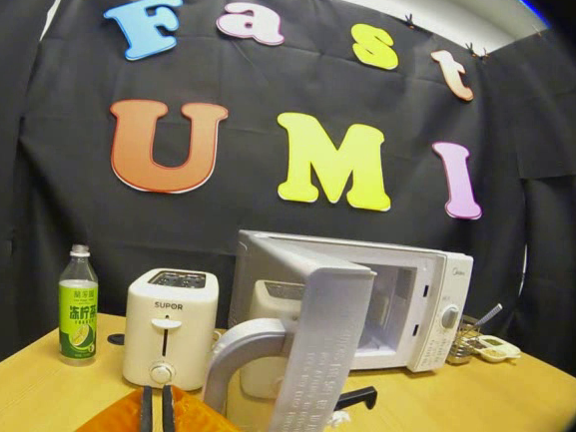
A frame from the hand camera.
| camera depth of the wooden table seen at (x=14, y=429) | 6.1 inches |
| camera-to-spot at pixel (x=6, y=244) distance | 22.5 inches |
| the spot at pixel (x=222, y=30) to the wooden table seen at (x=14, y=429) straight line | 45.9 inches |
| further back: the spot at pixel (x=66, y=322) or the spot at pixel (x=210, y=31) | the spot at pixel (x=210, y=31) |
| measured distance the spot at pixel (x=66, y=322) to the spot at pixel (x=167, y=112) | 25.9 inches |
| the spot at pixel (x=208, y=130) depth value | 31.7 inches |
